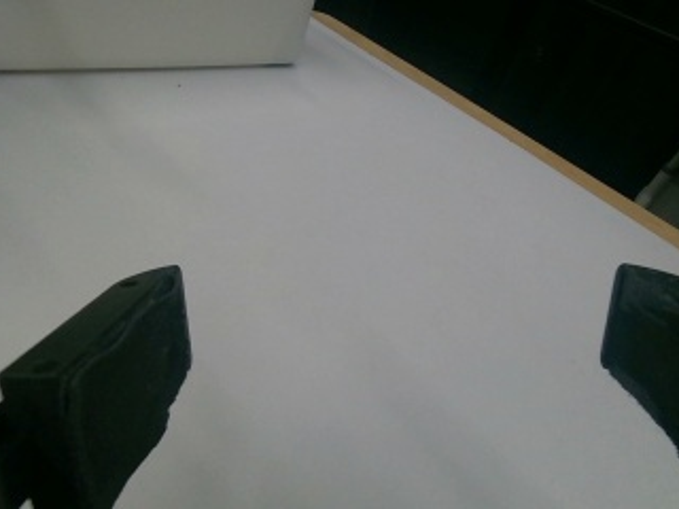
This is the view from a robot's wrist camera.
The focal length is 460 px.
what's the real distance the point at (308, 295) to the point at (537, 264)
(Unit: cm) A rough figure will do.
16 cm

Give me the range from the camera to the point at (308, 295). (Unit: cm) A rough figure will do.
It's 22 cm away.

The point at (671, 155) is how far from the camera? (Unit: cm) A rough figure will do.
143 cm, roughly.

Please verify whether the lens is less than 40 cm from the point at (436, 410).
yes

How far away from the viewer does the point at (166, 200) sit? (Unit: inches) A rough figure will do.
Approximately 10 in.

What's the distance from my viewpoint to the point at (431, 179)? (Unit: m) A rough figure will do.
I'd say 0.34 m.

